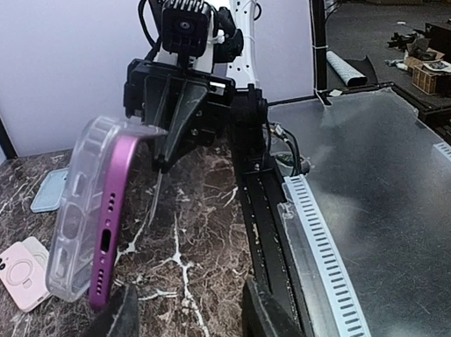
### my fingertips and the purple phone at (125,145): how far apart?
About 2.2 inches.

